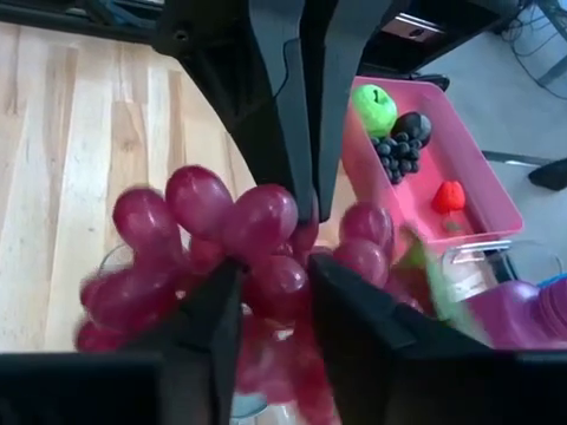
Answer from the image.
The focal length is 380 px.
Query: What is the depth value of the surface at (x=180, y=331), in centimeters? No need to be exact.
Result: Roughly 6 cm
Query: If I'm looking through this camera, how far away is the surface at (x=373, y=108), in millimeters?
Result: Roughly 512 mm
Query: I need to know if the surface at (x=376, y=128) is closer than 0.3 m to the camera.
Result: No
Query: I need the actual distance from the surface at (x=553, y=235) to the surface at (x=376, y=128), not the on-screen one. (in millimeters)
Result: Roughly 2062 mm
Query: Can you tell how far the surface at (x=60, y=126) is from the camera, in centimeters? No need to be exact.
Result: Roughly 40 cm
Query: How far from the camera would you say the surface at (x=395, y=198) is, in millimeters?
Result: Roughly 450 mm
